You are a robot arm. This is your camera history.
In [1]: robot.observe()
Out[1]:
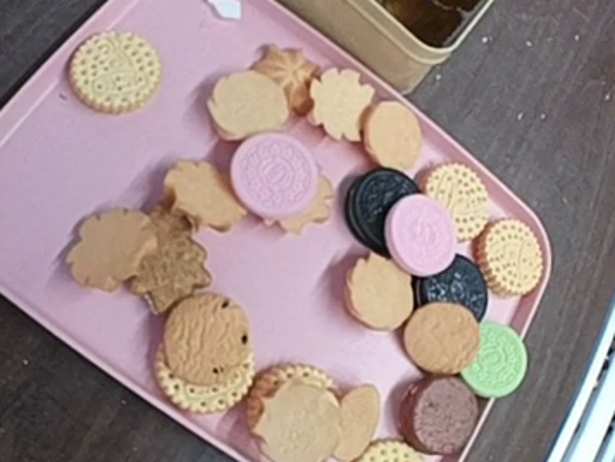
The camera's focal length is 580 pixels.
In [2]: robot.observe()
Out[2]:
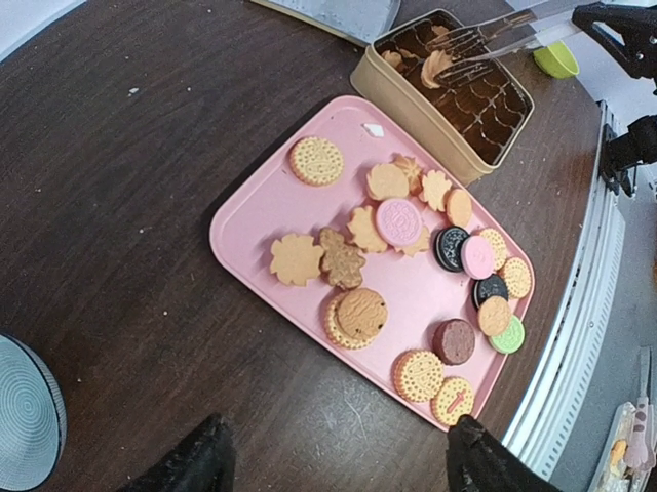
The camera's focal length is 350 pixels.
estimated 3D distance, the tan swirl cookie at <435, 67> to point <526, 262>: 0.239 m.
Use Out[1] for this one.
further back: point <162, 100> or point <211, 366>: Point <162, 100>.
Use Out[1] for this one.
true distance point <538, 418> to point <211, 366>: 0.215 m.
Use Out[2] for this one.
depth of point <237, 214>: 0.273 m.
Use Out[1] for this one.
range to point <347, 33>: 0.324 m.
